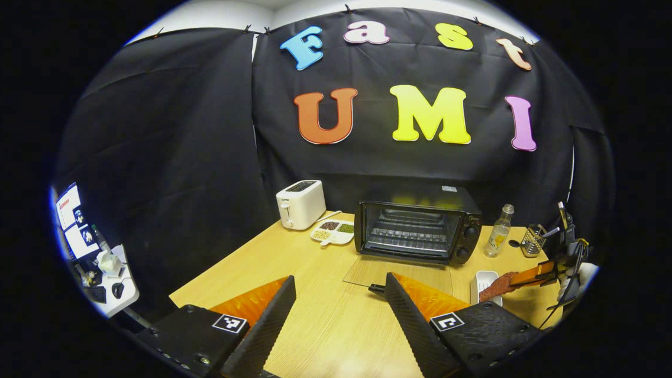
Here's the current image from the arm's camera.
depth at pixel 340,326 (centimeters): 27.8
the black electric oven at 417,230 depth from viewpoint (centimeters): 51.8
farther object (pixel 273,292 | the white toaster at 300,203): white toaster at 300,203
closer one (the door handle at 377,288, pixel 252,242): door handle at 377,288
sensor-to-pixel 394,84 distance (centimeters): 63.9
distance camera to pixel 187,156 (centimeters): 58.5
